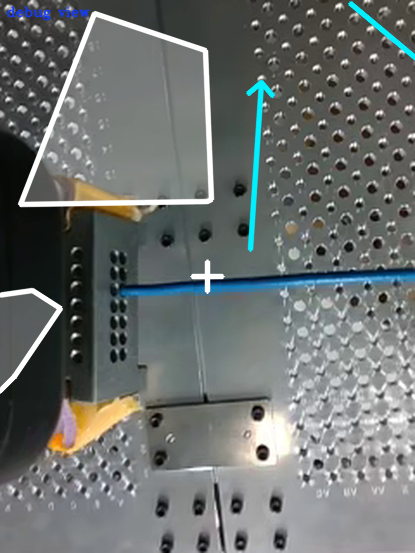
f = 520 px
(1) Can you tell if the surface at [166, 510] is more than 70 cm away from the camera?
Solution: nope
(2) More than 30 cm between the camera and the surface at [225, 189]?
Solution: yep
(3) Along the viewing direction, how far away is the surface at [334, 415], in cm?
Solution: 38.8
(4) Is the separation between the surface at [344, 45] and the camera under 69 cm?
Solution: yep
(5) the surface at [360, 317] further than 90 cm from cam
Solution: nope
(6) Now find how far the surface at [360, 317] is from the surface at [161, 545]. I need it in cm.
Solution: 23.8
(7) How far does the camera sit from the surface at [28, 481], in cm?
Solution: 42.6
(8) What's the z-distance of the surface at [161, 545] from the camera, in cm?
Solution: 40.7
